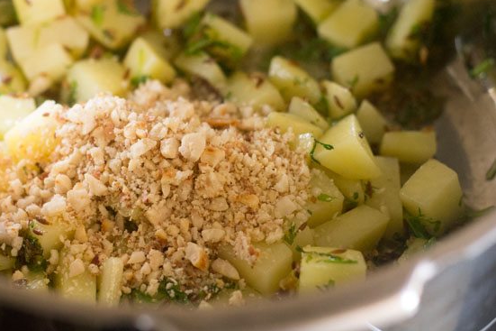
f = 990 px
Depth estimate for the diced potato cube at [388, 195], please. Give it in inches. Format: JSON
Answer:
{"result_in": 10.0}
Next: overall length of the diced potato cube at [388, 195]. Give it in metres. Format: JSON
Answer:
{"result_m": 0.021}
